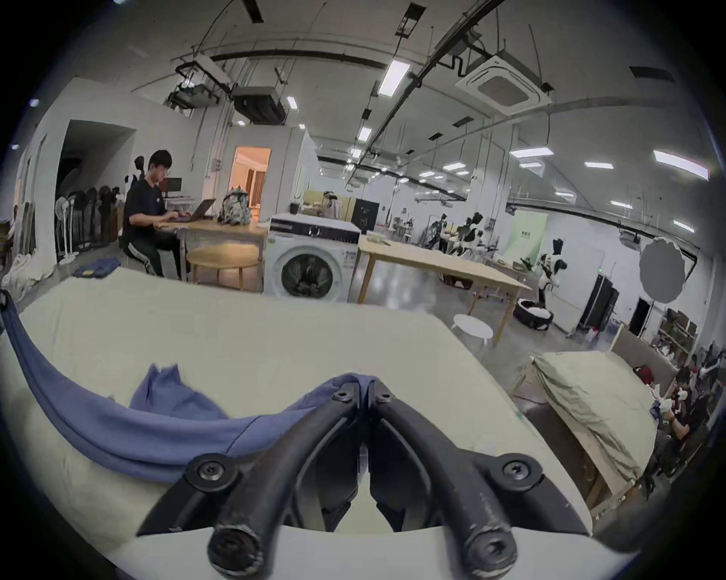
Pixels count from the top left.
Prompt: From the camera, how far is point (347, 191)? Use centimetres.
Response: 767.5 centimetres.

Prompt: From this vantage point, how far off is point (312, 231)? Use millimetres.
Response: Roughly 1277 millimetres.

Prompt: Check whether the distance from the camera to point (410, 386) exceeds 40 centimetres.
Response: Yep.

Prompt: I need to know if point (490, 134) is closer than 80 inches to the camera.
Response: Nope.

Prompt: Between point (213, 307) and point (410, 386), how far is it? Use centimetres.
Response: Roughly 72.5 centimetres.

